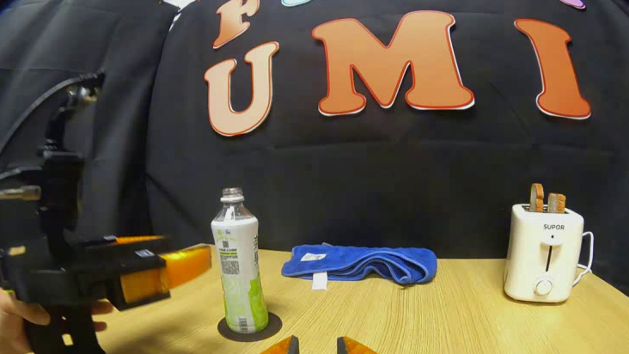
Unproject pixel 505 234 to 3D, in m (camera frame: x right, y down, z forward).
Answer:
(0.427, 0.124, 0.492)

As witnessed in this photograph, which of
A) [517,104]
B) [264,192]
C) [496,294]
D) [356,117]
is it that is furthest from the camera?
[264,192]

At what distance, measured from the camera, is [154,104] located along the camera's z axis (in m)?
1.005

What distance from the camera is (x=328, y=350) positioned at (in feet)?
0.831

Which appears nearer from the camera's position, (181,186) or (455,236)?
(455,236)

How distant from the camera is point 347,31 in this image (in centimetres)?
64.4

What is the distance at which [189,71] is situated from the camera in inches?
36.69

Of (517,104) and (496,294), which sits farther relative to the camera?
(517,104)

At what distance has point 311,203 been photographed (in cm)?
69.1

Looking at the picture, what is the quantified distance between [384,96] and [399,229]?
1.150 ft

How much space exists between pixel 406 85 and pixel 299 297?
1.801 ft

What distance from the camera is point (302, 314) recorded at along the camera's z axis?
1.158 feet

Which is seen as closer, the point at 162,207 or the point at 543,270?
the point at 543,270

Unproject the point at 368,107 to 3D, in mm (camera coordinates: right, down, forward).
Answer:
(124, -187, 620)

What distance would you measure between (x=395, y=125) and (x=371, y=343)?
0.496 meters

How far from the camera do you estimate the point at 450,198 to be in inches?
21.45

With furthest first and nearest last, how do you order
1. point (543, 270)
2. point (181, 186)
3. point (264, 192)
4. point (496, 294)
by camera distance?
point (181, 186), point (264, 192), point (496, 294), point (543, 270)

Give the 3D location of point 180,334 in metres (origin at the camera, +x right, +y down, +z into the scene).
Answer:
(-0.187, 0.235, 0.283)

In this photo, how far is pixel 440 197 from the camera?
55.5 centimetres

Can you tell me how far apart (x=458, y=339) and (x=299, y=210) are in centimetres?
52.5

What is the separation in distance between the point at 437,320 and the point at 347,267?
23.9 cm

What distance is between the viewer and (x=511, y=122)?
1.522 feet

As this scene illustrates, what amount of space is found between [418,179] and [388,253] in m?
0.204
